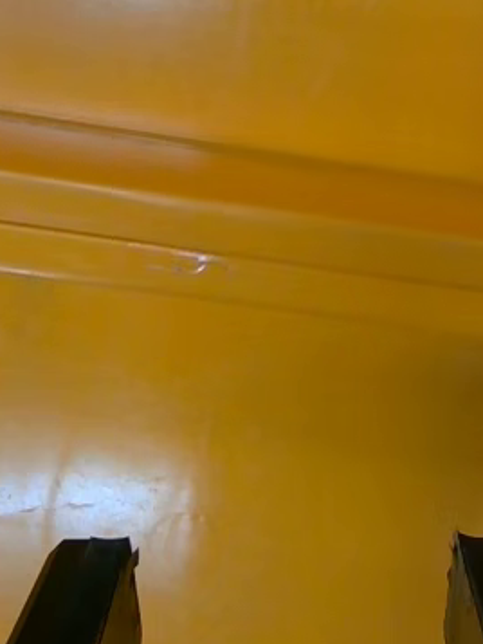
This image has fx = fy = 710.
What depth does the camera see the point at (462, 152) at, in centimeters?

24.9 cm.

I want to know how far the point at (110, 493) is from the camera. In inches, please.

12.3 in.

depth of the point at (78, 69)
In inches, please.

9.7 in.

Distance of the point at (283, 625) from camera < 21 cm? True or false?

False.

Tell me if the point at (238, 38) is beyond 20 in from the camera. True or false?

False.

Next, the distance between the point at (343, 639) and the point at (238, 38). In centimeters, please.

26.5 cm.

